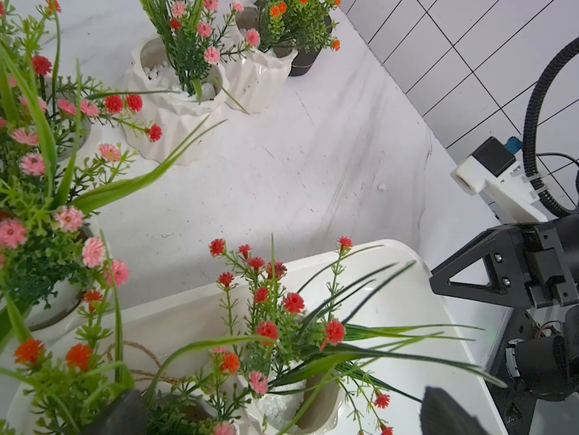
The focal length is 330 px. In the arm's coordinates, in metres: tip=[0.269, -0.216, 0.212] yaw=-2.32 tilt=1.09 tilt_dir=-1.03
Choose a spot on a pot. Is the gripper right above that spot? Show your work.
Pot: at (173, 110)
Spot straight below the gripper: (190, 415)
Offset right in the picture ≈ -0.035 m
Offset up in the picture ≈ 0.208 m
Picture right, in the arm's axes = (cos(yaw), sin(yaw)) = (cos(-2.32), sin(-2.32)) = (-0.681, -0.732)
Picture up, in the arm's axes = (-sin(yaw), cos(yaw)) = (0.732, -0.681)
Move = offset right × picture right + offset up × picture up = -0.035 × (-0.681, -0.732) + 0.208 × (0.732, -0.681) = (0.176, -0.116) m
Target = tip + move = (0.269, -0.216) + (0.176, -0.116) = (0.445, -0.332) m
Distance to move = √(0.176² + (-0.116)²) = 0.211 m
Lined up (within 0.02 m)? 0.211 ≥ 0.02, so no
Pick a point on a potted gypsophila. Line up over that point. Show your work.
Potted gypsophila: at (176, 64)
Spot straight below the gripper: (190, 415)
Offset right in the picture ≈ -0.042 m
Offset up in the picture ≈ 0.237 m
Picture right, in the arm's axes = (cos(yaw), sin(yaw)) = (cos(-2.32), sin(-2.32)) = (-0.681, -0.732)
Picture up, in the arm's axes = (-sin(yaw), cos(yaw)) = (0.732, -0.681)
Move = offset right × picture right + offset up × picture up = -0.042 × (-0.681, -0.732) + 0.237 × (0.732, -0.681) = (0.202, -0.131) m
Target = tip + move = (0.269, -0.216) + (0.202, -0.131) = (0.471, -0.347) m
Distance to move = √(0.202² + (-0.131)²) = 0.241 m
Lined up to begin with (within 0.02 m)? 0.241 ≥ 0.02, so no
